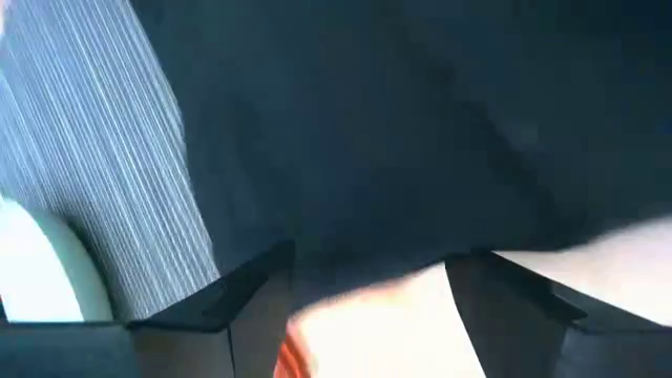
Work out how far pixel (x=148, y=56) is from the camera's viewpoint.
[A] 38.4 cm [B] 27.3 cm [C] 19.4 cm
C
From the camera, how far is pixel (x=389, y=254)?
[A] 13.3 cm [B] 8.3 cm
A
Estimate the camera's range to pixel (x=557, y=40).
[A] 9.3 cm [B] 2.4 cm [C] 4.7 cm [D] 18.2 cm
A
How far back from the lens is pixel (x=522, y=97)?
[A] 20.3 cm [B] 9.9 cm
B
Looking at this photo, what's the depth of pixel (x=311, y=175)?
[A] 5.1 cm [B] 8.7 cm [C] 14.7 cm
C
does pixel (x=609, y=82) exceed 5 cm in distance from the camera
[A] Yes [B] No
A
